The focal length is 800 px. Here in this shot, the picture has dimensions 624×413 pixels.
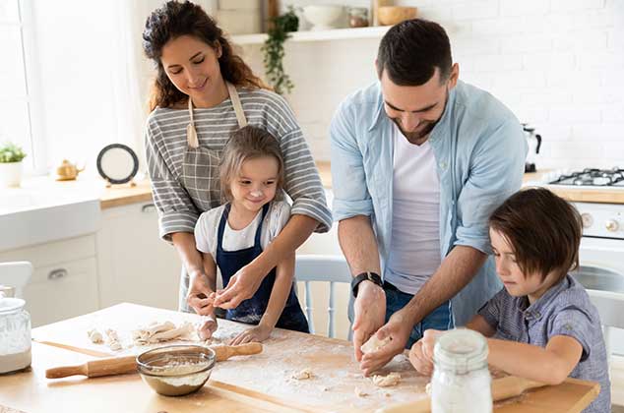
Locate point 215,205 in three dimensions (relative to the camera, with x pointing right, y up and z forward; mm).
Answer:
(-265, 4, 2193)

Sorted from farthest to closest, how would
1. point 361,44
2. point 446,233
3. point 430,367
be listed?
point 361,44 > point 446,233 > point 430,367

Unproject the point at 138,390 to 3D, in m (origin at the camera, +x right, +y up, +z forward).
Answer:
(-0.34, -0.37, 1.59)

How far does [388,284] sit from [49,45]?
2.66 metres

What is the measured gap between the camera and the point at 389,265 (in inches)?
82.7

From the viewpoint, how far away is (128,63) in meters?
3.95

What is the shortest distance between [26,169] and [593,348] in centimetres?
313

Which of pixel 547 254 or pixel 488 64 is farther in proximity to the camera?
pixel 488 64

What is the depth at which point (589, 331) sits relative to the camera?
1.61 meters

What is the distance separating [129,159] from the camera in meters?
3.81

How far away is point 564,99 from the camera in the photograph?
3.79 meters

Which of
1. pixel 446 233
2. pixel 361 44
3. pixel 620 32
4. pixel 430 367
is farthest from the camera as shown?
pixel 361 44

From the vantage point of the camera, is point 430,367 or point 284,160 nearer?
point 430,367

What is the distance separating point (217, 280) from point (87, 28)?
245cm

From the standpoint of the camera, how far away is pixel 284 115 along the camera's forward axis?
2.13m

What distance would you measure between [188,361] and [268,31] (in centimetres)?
314

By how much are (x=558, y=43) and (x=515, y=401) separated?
267 cm

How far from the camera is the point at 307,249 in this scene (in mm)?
3986

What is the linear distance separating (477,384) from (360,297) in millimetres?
763

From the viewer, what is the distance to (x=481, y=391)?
1071 millimetres

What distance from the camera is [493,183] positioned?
72.5 inches

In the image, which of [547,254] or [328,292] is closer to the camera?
[547,254]

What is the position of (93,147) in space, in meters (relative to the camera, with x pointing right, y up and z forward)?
(-1.15, 0.31, 4.23)
